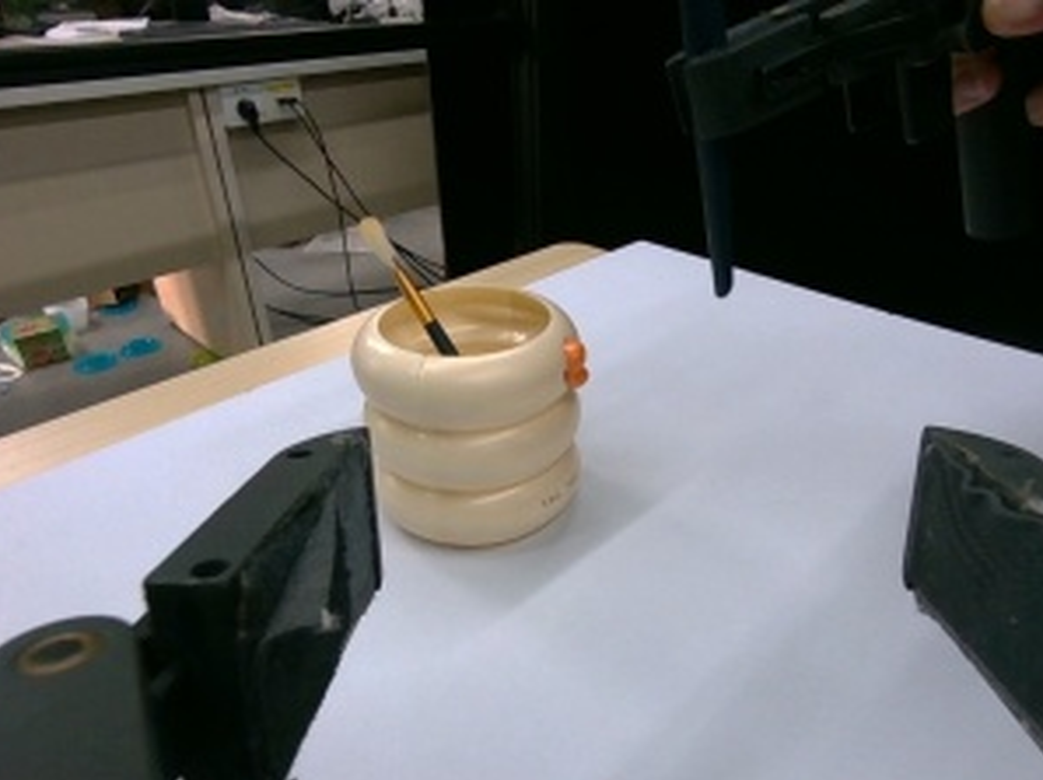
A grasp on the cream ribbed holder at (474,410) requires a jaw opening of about 9.6cm.
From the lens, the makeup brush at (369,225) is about 35.1cm away.
